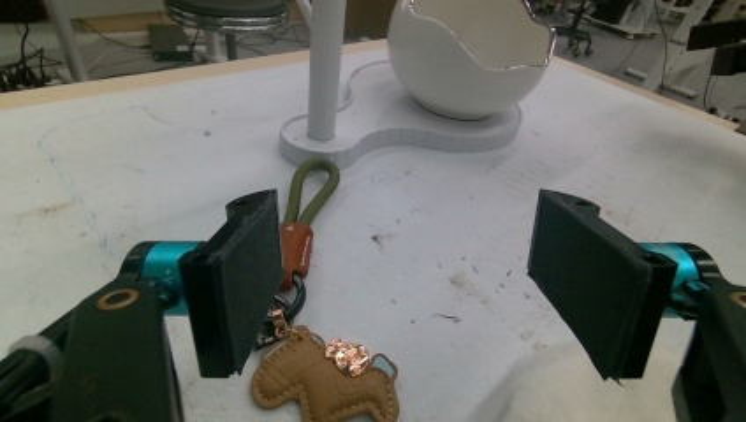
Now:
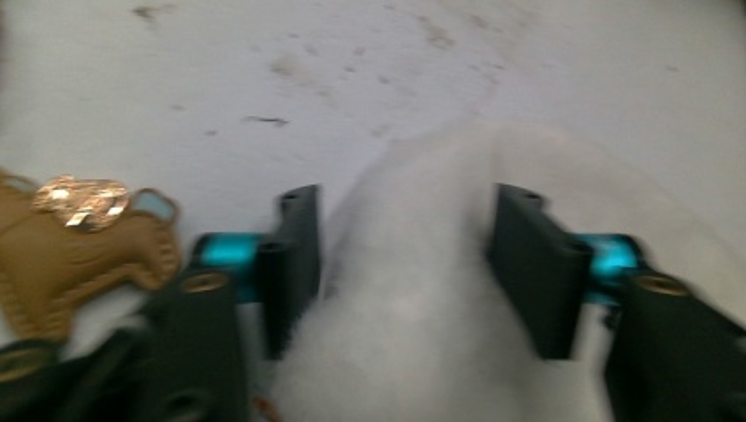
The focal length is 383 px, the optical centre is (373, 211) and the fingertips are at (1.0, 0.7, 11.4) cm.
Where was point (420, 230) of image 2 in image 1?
out of view
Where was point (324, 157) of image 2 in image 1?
[486, 349]
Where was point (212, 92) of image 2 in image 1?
[413, 293]
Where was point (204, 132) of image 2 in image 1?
[409, 320]
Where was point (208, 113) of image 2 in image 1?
[411, 307]
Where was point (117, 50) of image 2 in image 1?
[361, 261]
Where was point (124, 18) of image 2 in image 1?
[365, 242]
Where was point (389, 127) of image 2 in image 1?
[532, 333]
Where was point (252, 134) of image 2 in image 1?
[437, 325]
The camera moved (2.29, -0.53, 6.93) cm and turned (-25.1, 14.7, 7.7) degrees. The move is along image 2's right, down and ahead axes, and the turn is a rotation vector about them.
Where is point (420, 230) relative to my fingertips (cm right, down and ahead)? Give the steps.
In image 1: out of view, so can't triangulate
Depth by eye ≈ 12.4 cm
Right of the camera = (x − centre x) × depth ÷ focal length = (420 − 373) × 12.4 ÷ 383 = 1.5 cm
Down from the camera = (y − centre y) × depth ÷ focal length = (230 − 211) × 12.4 ÷ 383 = 0.6 cm
From the fingertips = (right, down, depth) − fingertips = (1.5, 0.6, 12.4) − (1.0, 0.7, 11.4) = (0.5, -0.1, 1.0) cm
Between the fingers? maybe
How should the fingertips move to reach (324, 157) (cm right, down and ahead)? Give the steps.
In image 1: (486, 349)
Lens distortion: small
Corrected for the turn = (486, 349) rotated by (25.1, -14.7, -7.7) degrees = (385, 165)
Parallax in x = 385 − 324 = 61 px
Pixels from centre = 385 − 373 = 12 px
Depth = (focal length × move right − pixels from centre × move ahead) ÷ parallax = (383 × 2.29 − 12 × 6.93) ÷ 61 = (877.07 − 83.16) ÷ 61 = 793.91 ÷ 61 = 13.0 cm
Right of the camera = (x − centre x) × depth ÷ focal length = (324 − 373) × 13.0 ÷ 383 = -1.7 cm
Down from the camera = (y − centre y) × depth ÷ focal length = (157 − 211) × 13.0 ÷ 383 = -1.8 cm
From the fingertips = (right, down, depth) − fingertips = (-1.7, -1.8, 13.0) − (1.0, 0.7, 11.4) = (-2.7, -2.5, 1.6) cm
Between the fingers? no
